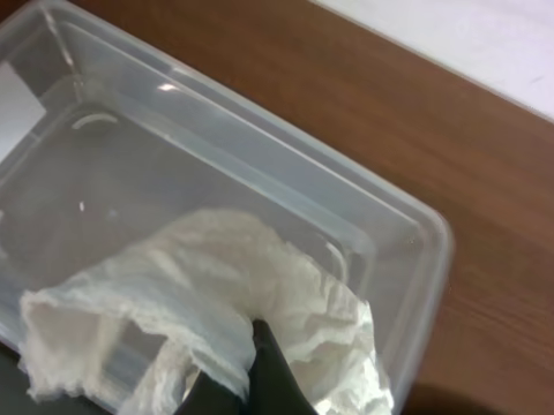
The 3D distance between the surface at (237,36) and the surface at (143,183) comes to 18.9 centimetres.
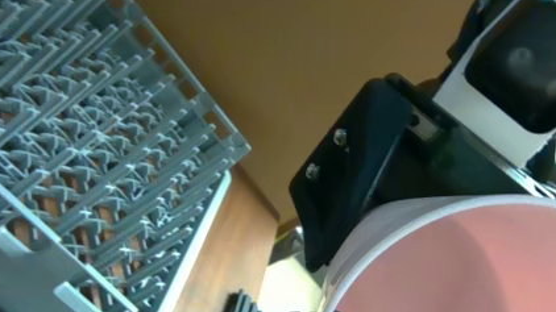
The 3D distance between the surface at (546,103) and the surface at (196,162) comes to 63.6 centimetres.
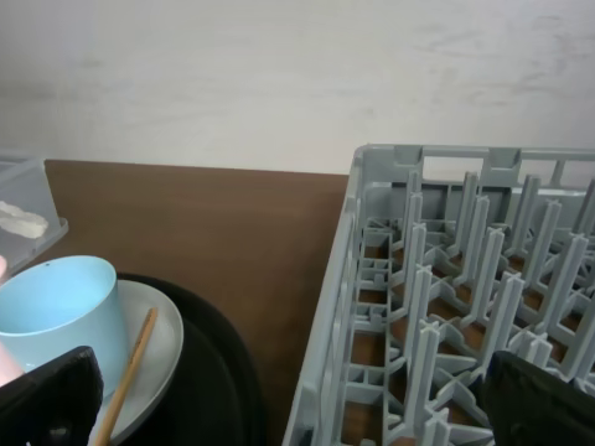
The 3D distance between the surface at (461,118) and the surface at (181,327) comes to 45.0 centimetres.
